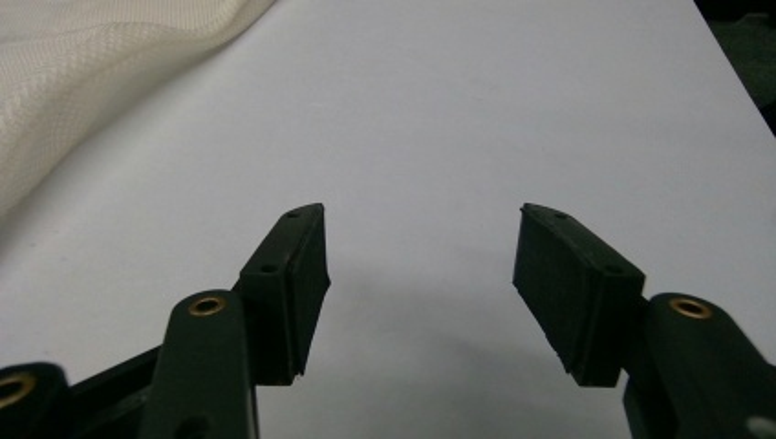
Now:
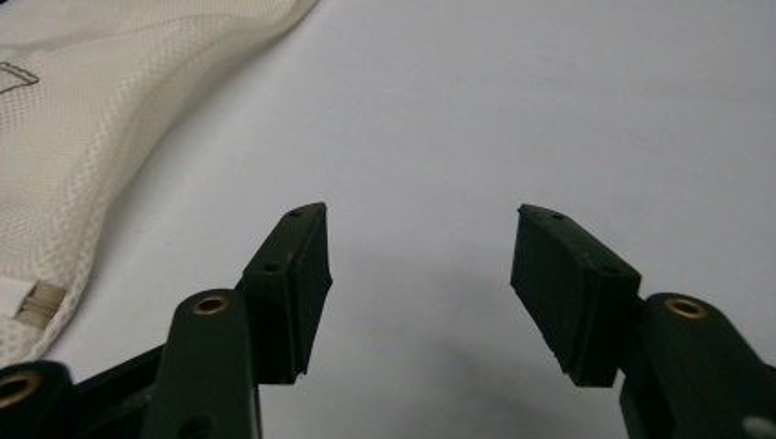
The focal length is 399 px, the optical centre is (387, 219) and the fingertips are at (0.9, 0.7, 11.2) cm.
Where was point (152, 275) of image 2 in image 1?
[40, 292]
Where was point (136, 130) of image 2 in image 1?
[37, 137]
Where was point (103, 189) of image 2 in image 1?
out of view
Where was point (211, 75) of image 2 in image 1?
[134, 85]
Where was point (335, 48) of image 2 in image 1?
[271, 63]
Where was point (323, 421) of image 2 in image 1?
out of view
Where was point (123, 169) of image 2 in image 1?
[18, 177]
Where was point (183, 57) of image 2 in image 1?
[100, 63]
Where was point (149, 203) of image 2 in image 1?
[47, 216]
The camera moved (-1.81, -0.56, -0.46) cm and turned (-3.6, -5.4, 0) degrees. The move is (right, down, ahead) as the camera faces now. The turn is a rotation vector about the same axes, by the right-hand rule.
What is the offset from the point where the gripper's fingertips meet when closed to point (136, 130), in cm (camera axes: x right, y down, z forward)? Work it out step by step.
In image 1: (37, 137)
Lens distortion: small
Without the rotation = (37, 137) rotated by (3.6, 5.4, 0) degrees = (94, 118)
Shift in x = 94 - 136 = -42 px
Pixels from centre = 94 - 387 = -293 px
Depth = (focal length * move right - pixels from centre * move ahead) / shift = (399 * (-1.81) - (-293) * (-0.46)) / (-42) = (-722.19 - 134.78) / (-42) = -856.97 / (-42) = 20.4 cm
Right of the camera: about -13.0 cm
Down from the camera: about -4.6 cm
From the fingertips = (right, down, depth) - fingertips = (-13.0, -4.6, 20.4) - (0.9, 0.7, 11.2) = (-13.9, -5.3, 9.2) cm
Between the fingers? no
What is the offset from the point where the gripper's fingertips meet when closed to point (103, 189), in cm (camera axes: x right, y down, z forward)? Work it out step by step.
In image 1: out of view, so can't triangulate
Depth: about 18.9 cm
Right of the camera = (x - centre x) * depth / focal length = (103 - 387) * 18.9 / 399 = -13.5 cm
Down from the camera = (y - centre y) * depth / focal length = (189 - 219) * 18.9 / 399 = -1.4 cm
From the fingertips = (right, down, depth) - fingertips = (-13.5, -1.4, 18.9) - (0.9, 0.7, 11.2) = (-14.4, -2.1, 7.7) cm
Between the fingers? no
